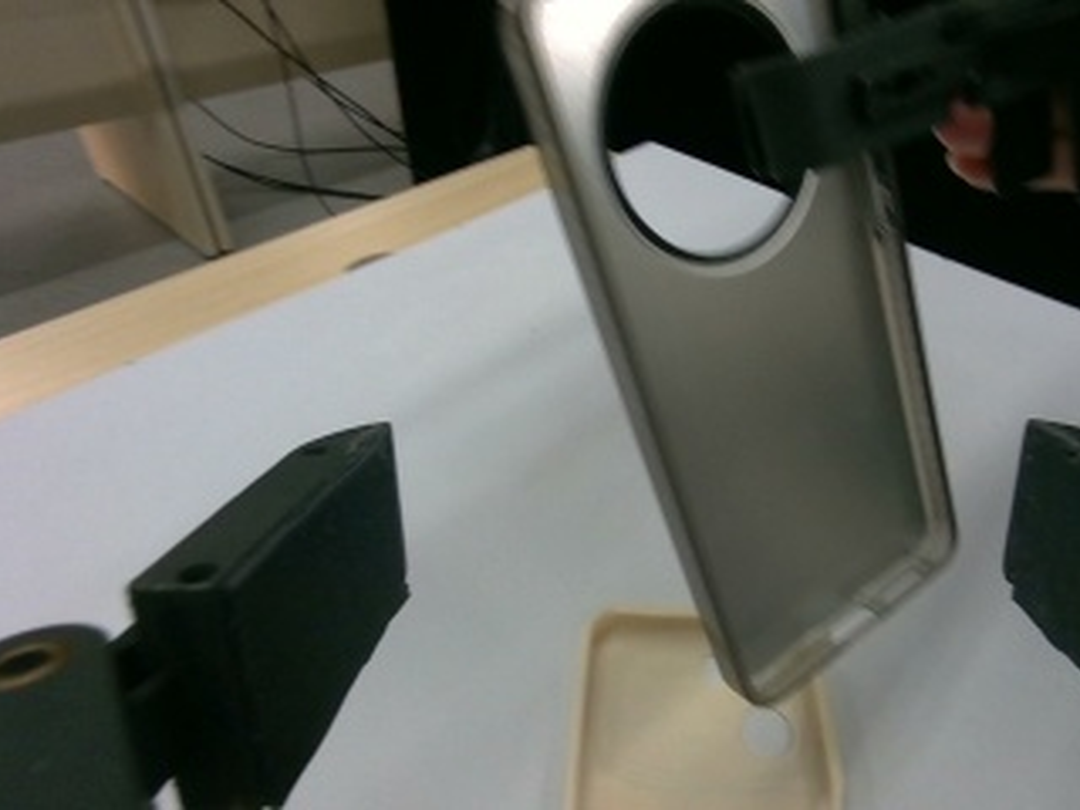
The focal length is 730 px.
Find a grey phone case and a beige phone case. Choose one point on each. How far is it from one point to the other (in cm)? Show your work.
Grey phone case: pixel (777, 420), depth ≈ 17.2 cm
Beige phone case: pixel (690, 723), depth ≈ 23.6 cm
Difference in the image plane ≈ 10.1 cm
Depth difference = 23.6 - 17.2 = 6.4 cm
Total distance = √(difference in the image plane² + depth difference²) = √(10.1² + 6.4²) = 12.0 cm
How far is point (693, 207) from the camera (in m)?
0.511
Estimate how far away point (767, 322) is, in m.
0.164
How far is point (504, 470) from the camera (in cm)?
31.6
